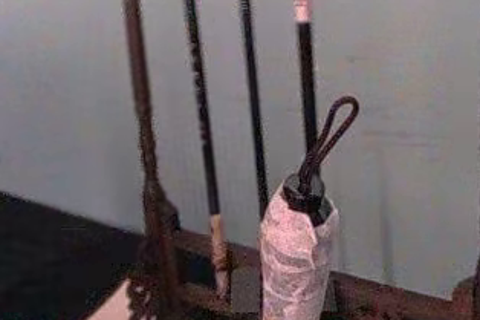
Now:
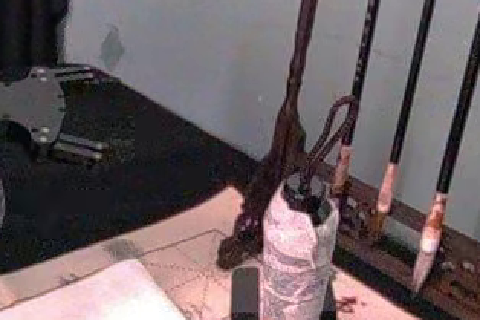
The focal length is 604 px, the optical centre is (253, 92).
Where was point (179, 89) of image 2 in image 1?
[62, 185]
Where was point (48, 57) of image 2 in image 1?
out of view
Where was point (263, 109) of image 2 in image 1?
hidden
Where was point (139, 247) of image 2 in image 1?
out of view
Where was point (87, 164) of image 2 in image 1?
out of view
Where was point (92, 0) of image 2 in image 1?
out of view
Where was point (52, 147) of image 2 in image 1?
out of view
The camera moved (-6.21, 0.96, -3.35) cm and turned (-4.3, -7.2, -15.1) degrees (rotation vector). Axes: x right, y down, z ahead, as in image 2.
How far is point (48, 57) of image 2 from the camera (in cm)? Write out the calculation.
In image 1: out of view, so can't triangulate
Estimated depth ≈ 107.9 cm
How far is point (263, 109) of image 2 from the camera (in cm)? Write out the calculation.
In image 1: hidden, so can't triangulate
Estimated depth ≈ 72.7 cm
